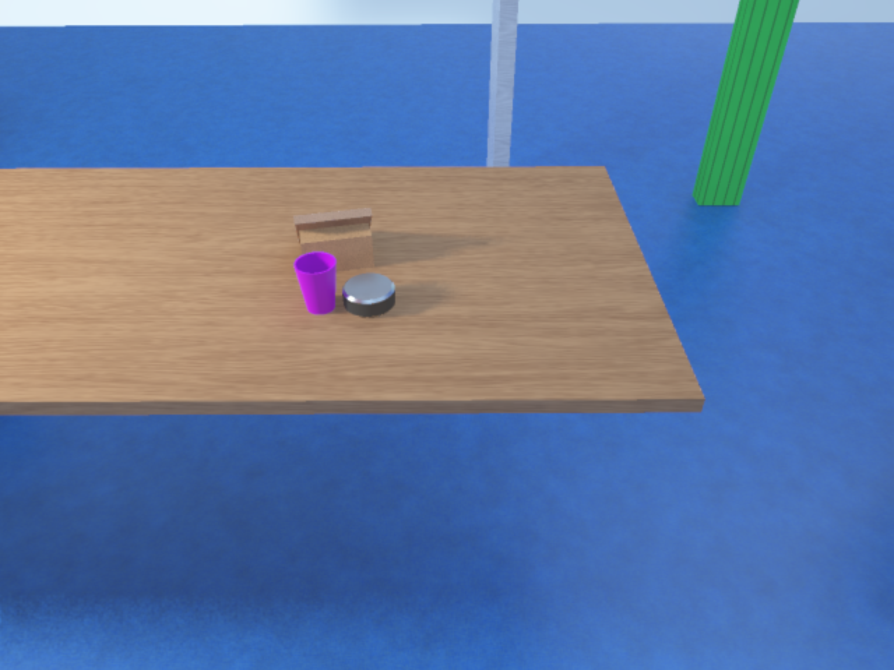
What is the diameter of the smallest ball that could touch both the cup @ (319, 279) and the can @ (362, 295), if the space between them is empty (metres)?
0.010 meters
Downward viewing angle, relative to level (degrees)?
39 degrees
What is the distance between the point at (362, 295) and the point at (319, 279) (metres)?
0.074 meters
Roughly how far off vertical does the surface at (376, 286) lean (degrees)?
90 degrees
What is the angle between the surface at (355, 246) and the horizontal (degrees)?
90 degrees
